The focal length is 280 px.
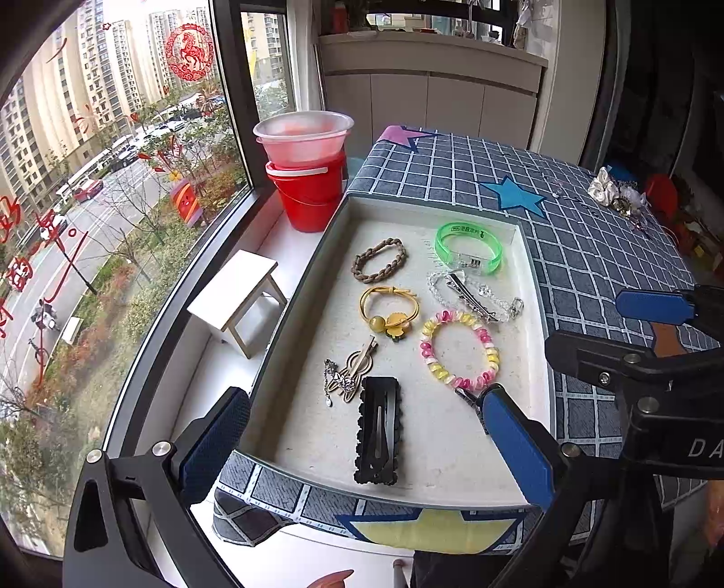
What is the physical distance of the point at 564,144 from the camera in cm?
96.6

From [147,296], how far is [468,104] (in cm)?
160.6

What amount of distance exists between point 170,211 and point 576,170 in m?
1.183

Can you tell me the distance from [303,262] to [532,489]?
1.119 meters

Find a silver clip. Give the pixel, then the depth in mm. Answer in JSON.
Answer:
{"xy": [465, 291], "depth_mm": 246}

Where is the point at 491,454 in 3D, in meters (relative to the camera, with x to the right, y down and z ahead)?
(0.092, 0.106, 0.169)

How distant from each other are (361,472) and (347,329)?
0.119 m

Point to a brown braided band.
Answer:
(378, 260)

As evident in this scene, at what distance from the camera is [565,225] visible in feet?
1.111

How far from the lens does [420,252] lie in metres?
0.291

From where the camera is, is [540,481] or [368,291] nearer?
[540,481]

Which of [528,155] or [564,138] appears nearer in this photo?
[528,155]

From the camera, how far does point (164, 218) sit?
683 mm

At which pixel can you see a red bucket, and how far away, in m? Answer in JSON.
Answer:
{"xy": [308, 199], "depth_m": 1.045}

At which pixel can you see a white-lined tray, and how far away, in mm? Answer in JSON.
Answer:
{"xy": [297, 326], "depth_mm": 225}

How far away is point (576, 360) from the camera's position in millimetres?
89

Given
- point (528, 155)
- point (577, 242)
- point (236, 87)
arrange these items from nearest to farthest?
point (577, 242), point (528, 155), point (236, 87)

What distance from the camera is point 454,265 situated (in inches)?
10.71

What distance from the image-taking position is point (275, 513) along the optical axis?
0.148 m

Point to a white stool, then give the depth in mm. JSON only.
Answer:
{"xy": [240, 290], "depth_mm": 769}

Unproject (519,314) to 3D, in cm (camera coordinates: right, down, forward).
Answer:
(14.9, 0.5, 24.2)

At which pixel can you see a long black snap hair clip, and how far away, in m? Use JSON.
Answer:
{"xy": [378, 430], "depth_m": 0.180}

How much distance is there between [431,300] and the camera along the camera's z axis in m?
0.252
